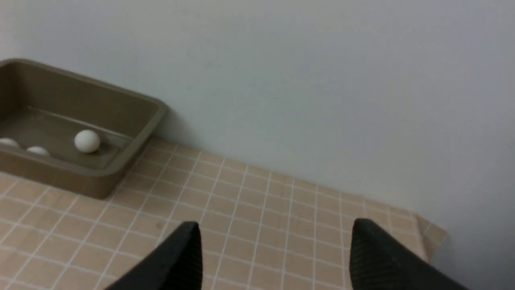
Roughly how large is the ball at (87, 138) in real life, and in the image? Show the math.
Actual span ~ 4.0 cm
Endpoints: (87, 129), (87, 152)
Span in pixels = 152 - 129 = 23 px
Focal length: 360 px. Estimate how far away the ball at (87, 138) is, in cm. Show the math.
Depth = focal length * actual span / span in pixels = 360 * 4.0 / 23 = 62.6 cm
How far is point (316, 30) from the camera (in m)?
0.557
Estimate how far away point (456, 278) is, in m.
0.853
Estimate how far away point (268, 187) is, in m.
0.700
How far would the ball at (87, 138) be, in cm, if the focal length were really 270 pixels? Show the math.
Depth = focal length * actual span / span in pixels = 270 * 4.0 / 23 = 47.0 cm
